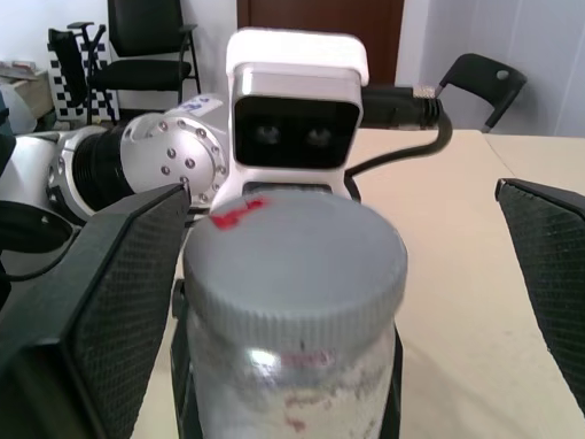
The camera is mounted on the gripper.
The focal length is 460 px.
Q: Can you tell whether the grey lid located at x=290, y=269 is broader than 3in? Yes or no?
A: no
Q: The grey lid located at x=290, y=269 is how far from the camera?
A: Approximately 8cm.
